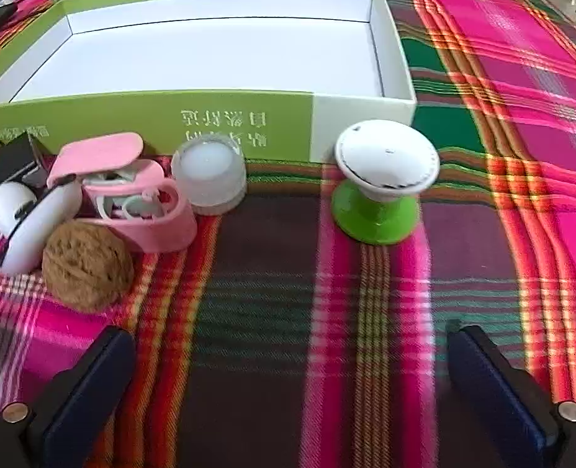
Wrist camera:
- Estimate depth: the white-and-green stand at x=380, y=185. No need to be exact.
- About 11 cm
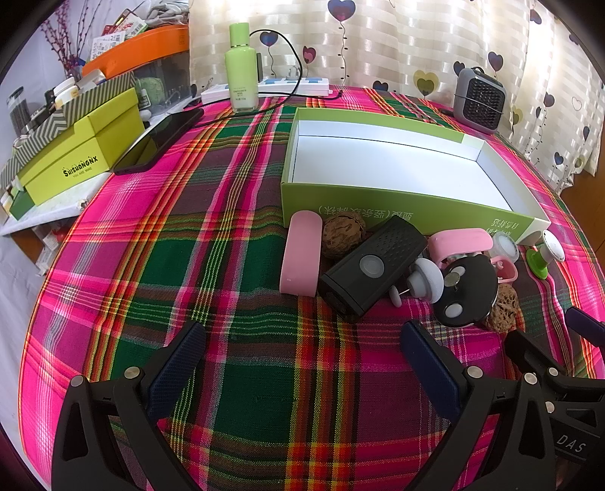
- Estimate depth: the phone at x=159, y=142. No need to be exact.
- About 24 cm
